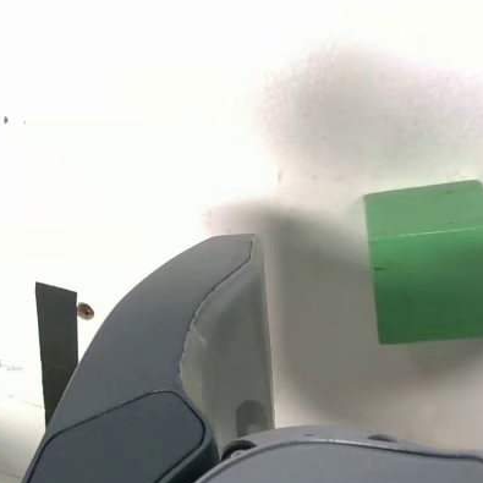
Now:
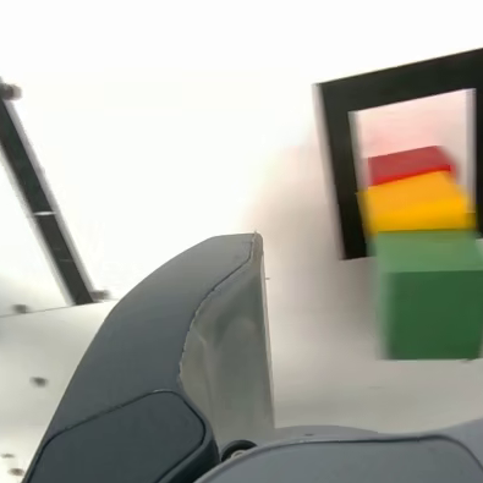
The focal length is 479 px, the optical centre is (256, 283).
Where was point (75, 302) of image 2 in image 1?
out of view
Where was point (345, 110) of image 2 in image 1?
hidden
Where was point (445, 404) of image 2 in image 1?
out of view
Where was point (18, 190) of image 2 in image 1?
[43, 383]
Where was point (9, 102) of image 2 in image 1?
[74, 316]
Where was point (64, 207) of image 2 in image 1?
hidden
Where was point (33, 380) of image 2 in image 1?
out of view
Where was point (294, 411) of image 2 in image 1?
out of view
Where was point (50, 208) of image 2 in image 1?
hidden
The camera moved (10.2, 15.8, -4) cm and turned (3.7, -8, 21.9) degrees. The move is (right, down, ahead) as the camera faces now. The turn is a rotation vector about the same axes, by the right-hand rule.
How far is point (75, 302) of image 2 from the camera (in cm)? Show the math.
In image 1: out of view, so can't triangulate
Estimated depth ≈ 33.3 cm
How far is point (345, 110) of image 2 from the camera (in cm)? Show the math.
In image 1: hidden, so can't triangulate
Estimated depth ≈ 25.8 cm
